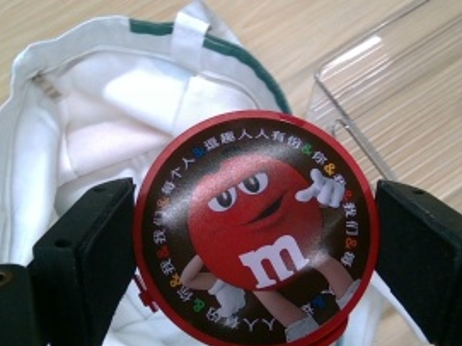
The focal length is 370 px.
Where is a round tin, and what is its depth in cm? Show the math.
Location: (256, 219)
Edges: (133, 232), (377, 232)
Span in pixels = 377 - 133 = 244 px
Actual span ≈ 6.4 cm
Depth = focal length × actual span / span in pixels = 370 × 6.4 / 244 = 9.7 cm
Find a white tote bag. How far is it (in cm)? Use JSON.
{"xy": [123, 80], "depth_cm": 28.9}
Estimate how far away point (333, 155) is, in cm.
9.7
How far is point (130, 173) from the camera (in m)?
0.313
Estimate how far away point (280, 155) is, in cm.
9.7
